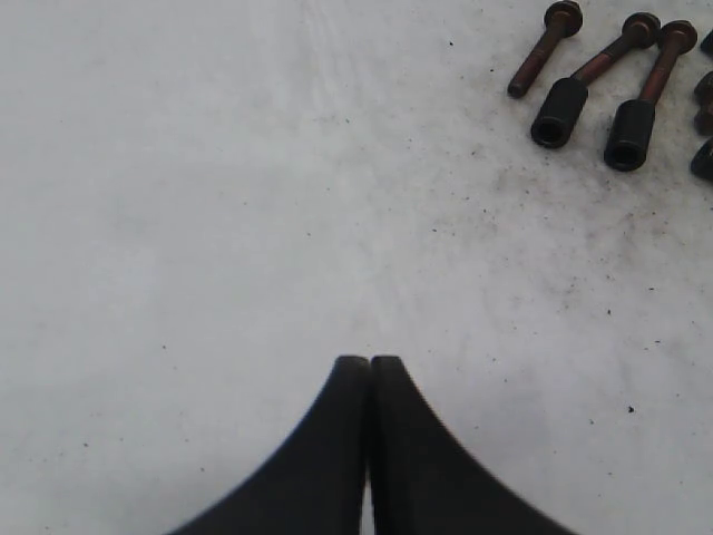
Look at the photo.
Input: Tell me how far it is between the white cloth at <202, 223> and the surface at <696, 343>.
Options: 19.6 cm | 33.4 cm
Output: 19.6 cm
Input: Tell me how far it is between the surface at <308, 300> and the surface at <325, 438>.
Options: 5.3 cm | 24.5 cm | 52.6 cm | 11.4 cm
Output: 11.4 cm
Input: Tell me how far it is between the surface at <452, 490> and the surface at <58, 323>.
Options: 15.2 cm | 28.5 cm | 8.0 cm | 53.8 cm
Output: 15.2 cm
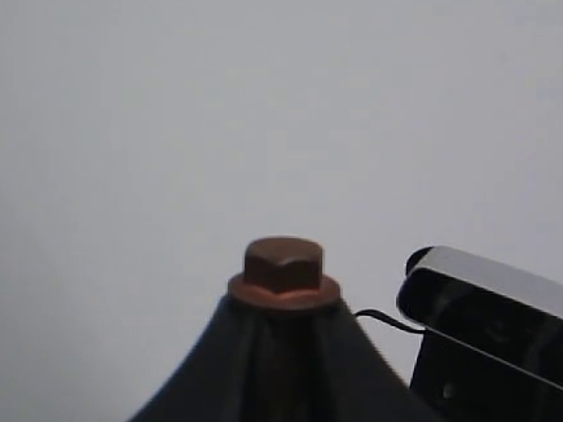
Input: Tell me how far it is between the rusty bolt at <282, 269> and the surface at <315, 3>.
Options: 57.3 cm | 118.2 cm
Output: 57.3 cm
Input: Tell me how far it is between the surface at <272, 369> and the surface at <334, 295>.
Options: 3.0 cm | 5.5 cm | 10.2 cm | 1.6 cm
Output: 1.6 cm
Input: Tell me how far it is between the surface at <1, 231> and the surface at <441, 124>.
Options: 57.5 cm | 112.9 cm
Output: 57.5 cm
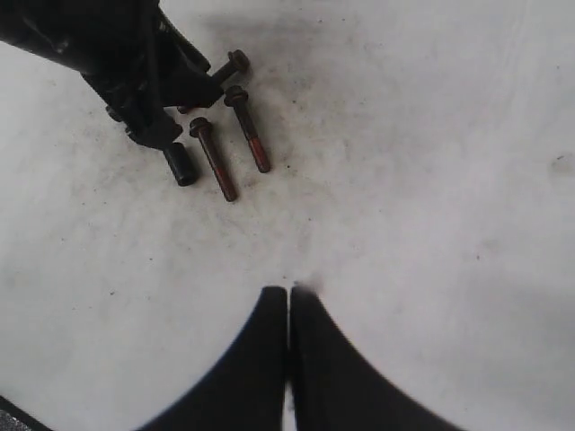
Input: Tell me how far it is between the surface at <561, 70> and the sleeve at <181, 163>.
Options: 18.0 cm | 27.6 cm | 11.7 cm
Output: 27.6 cm
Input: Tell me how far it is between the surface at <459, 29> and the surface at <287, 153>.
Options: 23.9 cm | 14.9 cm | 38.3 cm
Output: 14.9 cm
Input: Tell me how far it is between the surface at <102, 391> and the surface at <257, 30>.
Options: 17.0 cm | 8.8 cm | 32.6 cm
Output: 32.6 cm
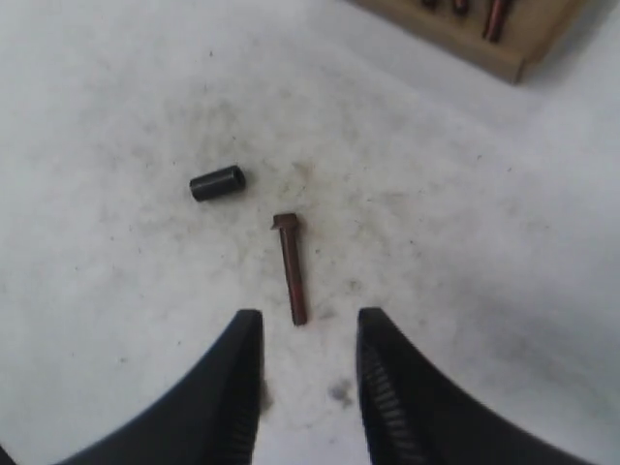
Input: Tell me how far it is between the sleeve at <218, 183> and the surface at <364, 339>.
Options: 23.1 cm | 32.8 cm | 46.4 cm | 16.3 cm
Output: 23.1 cm
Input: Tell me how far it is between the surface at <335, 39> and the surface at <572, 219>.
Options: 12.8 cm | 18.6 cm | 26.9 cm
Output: 18.6 cm
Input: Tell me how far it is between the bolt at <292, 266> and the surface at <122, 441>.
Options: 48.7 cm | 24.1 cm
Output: 24.1 cm
